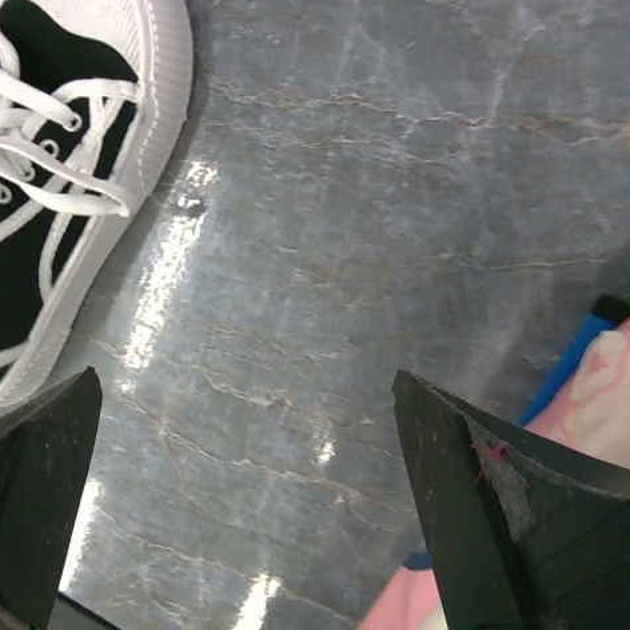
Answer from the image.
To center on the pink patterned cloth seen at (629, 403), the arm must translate right.
